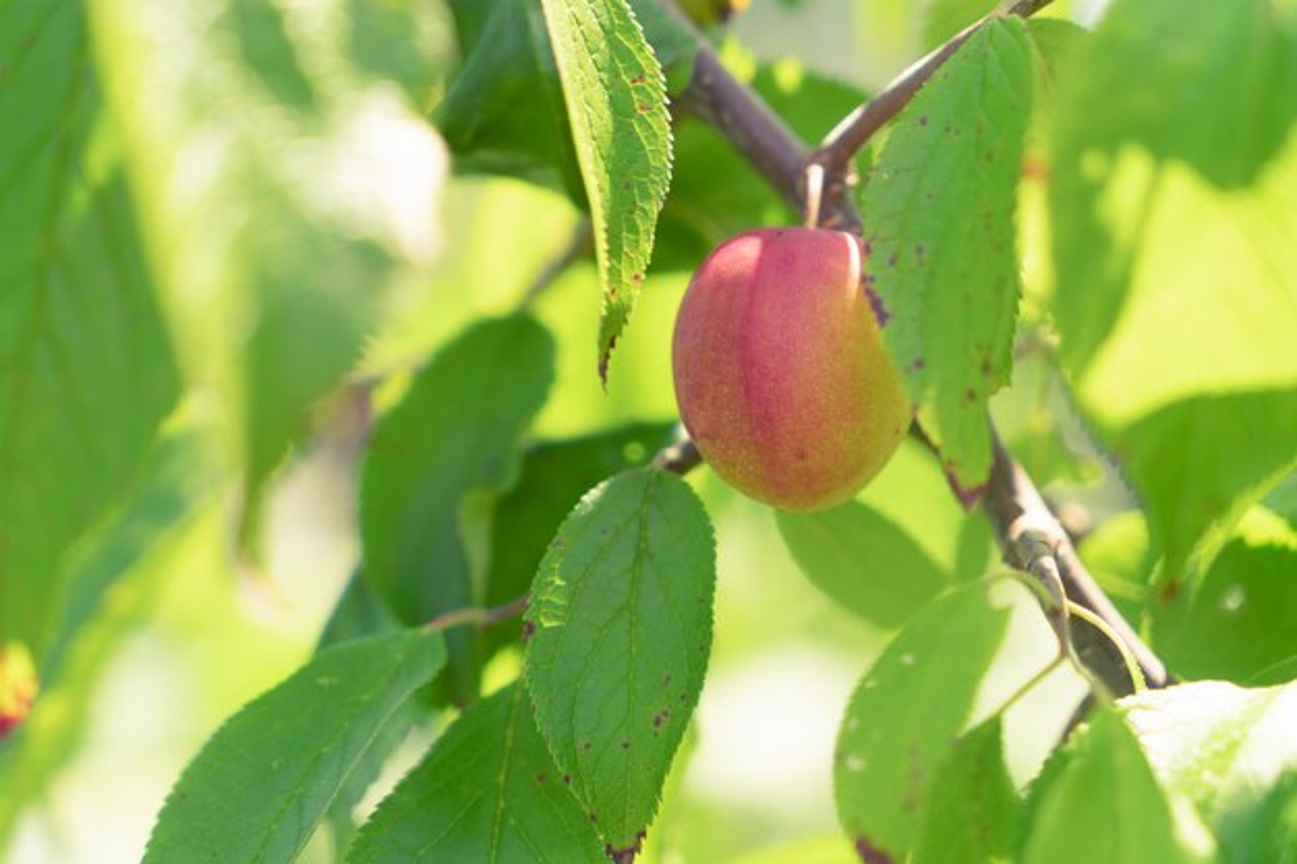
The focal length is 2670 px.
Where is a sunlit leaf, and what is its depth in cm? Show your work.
Position in the image: (954, 239)
Edges: (962, 496), (983, 27)
Size in the image = sqrt((983 - 962)**2 + (496 - 27)**2) = 469 px
Actual size ~ 5.9 cm
Depth = focal length * actual size / size in the image = 2670 * 5.9 / 469 = 33.6 cm
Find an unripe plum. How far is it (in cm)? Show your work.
Position in the image: (788, 367)
Edges: (757, 231), (819, 508)
Size in the image = sqrt((819 - 757)**2 + (508 - 231)**2) = 284 px
Actual size ~ 4.2 cm
Depth = focal length * actual size / size in the image = 2670 * 4.2 / 284 = 39.5 cm
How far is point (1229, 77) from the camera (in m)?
0.314
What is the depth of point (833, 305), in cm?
38.7
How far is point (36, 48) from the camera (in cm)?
34.1
